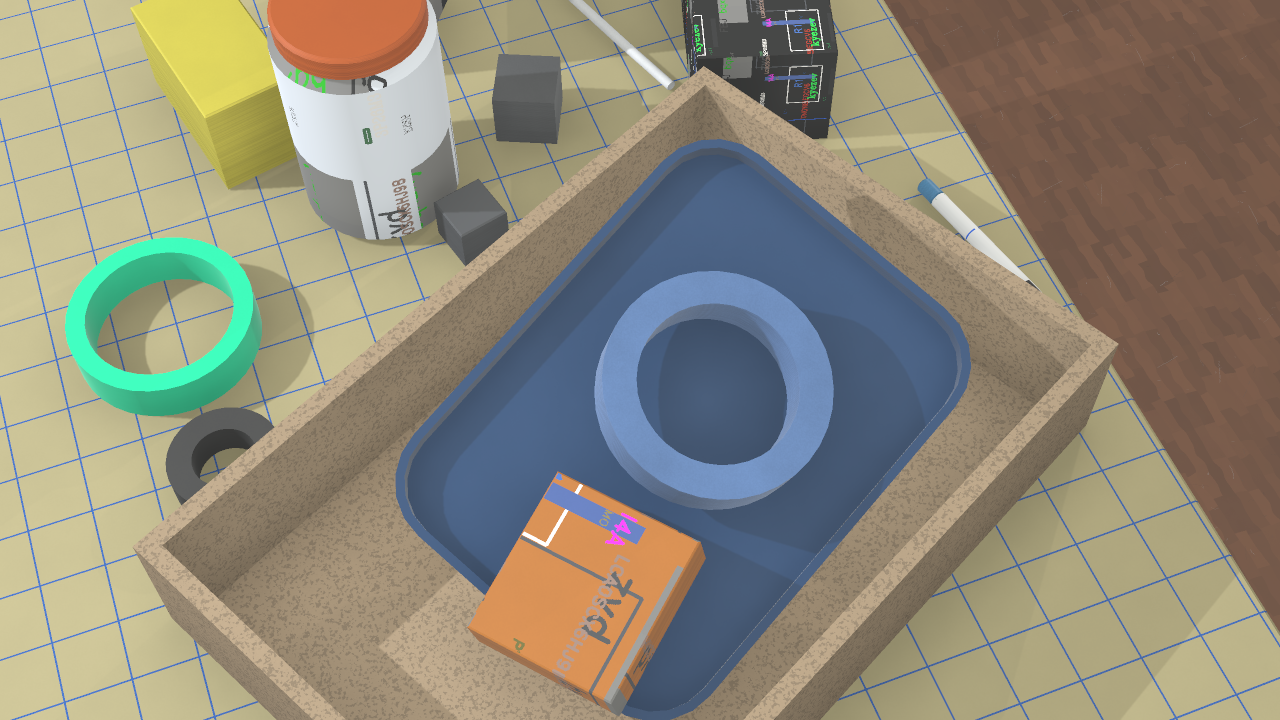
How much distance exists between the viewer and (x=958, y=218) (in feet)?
3.120

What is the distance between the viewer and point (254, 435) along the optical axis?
2.849ft

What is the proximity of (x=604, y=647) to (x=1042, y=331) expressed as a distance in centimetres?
26.5

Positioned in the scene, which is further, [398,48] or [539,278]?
[539,278]

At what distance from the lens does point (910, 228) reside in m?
0.869

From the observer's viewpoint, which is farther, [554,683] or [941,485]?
[941,485]

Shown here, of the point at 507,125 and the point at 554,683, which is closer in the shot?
the point at 554,683

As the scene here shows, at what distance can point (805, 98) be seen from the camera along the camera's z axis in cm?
96.3

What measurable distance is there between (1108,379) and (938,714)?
20.9cm

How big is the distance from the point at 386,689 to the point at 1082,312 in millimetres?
1031

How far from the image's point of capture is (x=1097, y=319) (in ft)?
5.463

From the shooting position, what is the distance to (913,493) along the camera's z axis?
866 mm

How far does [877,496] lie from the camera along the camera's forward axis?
0.811 m

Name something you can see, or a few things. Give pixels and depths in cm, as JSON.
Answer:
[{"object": "tray", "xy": [694, 403], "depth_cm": 83.0}]

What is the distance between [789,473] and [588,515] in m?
0.092

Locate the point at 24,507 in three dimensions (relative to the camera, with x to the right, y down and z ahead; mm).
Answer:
(-304, 73, 869)

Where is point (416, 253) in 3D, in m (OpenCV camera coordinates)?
(-0.121, -0.058, 0.952)

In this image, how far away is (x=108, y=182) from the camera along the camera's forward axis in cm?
98.0
